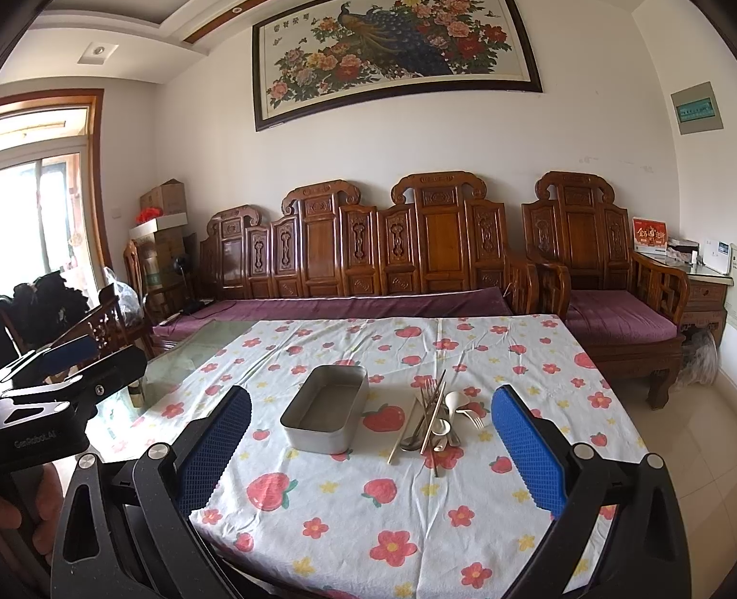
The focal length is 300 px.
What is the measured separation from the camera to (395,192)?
5.104ft

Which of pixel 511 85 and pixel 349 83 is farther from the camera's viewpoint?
pixel 349 83

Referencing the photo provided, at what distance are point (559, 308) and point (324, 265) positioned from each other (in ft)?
4.166

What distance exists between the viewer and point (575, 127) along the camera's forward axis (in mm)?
1161

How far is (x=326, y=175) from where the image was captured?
1.671m

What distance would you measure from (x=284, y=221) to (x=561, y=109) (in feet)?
6.061

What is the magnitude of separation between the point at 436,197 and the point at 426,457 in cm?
138.3

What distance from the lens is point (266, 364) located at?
78.1 cm

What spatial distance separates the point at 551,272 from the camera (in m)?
0.981

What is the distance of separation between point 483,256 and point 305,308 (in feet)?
3.221

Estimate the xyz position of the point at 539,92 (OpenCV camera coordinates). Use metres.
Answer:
(0.966, -1.190, 1.159)

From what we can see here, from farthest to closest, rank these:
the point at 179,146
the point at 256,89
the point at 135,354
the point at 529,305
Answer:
the point at 179,146, the point at 256,89, the point at 529,305, the point at 135,354

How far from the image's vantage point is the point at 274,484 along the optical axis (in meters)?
0.384

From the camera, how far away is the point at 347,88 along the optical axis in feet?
4.725

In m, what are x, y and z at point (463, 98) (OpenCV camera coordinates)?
(0.526, -1.133, 1.313)

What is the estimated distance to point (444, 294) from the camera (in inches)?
58.11

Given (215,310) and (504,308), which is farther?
(215,310)

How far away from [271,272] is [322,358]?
121.9 cm

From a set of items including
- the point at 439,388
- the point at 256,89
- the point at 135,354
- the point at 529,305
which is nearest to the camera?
the point at 135,354

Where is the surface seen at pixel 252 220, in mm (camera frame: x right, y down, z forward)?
(-785, -539, 1847)

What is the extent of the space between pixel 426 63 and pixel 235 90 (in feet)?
4.477

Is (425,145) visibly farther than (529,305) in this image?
Yes

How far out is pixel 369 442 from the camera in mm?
465
